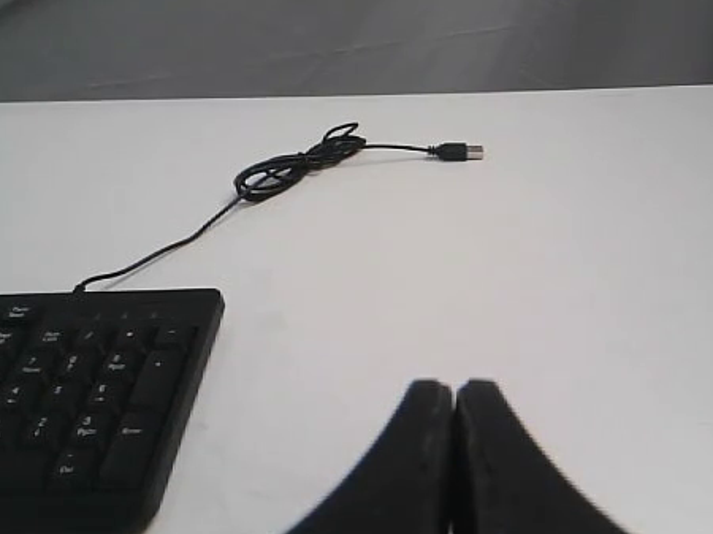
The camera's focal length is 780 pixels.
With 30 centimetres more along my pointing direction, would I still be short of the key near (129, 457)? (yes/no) No.
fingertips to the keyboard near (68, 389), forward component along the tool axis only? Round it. Roughly 20 centimetres.
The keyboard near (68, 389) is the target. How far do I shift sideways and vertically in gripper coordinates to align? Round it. Aligning the claw with the keyboard near (68, 389) in gripper coordinates takes 16 centimetres to the left and 10 centimetres down.
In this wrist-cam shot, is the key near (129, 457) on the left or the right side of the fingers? Left, that's it.
